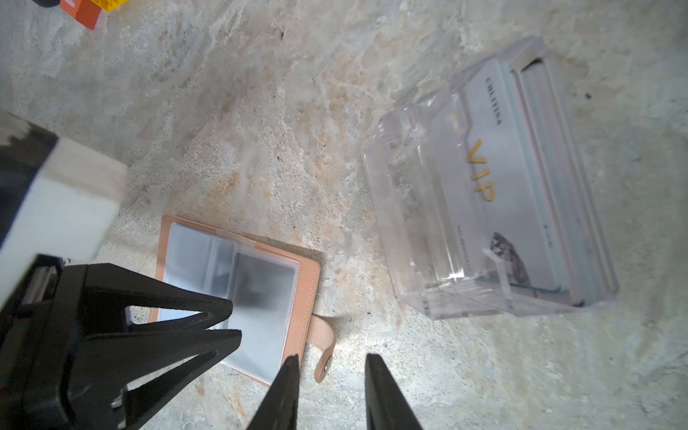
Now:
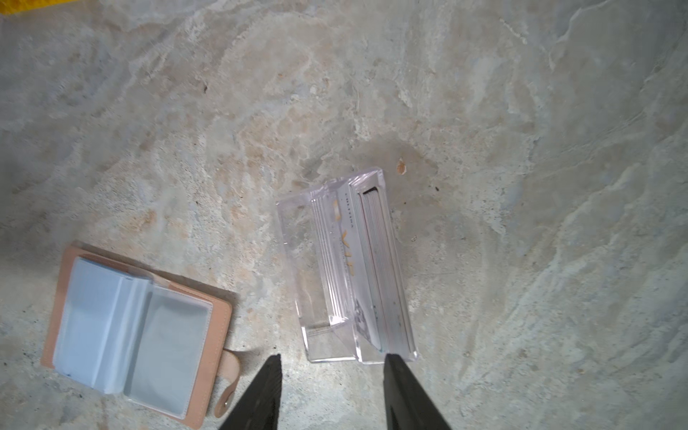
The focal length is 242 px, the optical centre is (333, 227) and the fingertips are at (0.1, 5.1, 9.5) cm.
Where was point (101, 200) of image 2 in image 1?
[190, 167]
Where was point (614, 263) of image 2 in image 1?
out of view
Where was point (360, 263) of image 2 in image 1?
[518, 169]
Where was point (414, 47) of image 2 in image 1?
out of view
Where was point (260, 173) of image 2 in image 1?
[344, 115]
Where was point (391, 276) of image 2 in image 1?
[571, 181]
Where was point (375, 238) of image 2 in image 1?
[542, 129]
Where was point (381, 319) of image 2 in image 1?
[556, 245]
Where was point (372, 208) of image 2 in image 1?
[535, 87]
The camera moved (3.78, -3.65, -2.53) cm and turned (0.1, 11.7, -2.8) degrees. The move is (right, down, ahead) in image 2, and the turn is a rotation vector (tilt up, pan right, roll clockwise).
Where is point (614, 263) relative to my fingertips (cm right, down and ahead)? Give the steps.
In image 1: out of view, so can't triangulate
Depth ≈ 18.7 cm
Right of the camera ≈ 21.8 cm
Down from the camera ≈ 2.5 cm
From the fingertips = (right, down, depth) - fingertips = (21.8, 2.5, 18.7) - (0.1, 5.1, 9.5) = (21.7, -2.6, 9.2) cm
Between the fingers? no
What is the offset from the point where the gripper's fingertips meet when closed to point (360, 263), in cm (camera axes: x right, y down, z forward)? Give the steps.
In image 1: (518, 169)
Lens distortion: small
Corrected for the turn = (518, 169) rotated by (-0.1, -11.7, 2.8) degrees = (452, 183)
Parallax in x = 452 - 360 = 92 px
Pixels from centre = 452 - 333 = 119 px
Depth = (focal length · move right - pixels from centre · move ahead) / parallax = (242 · 3.78 - 119 · (-2.53)) / 92 = (914.76 - (-301.07)) / 92 = 1215.83 / 92 = 13.2 cm
Right of the camera ≈ 1.5 cm
Down from the camera ≈ 1.8 cm
From the fingertips = (right, down, depth) - fingertips = (1.5, 1.8, 13.2) - (0.1, 5.1, 9.5) = (1.4, -3.3, 3.7) cm
Between the fingers? no
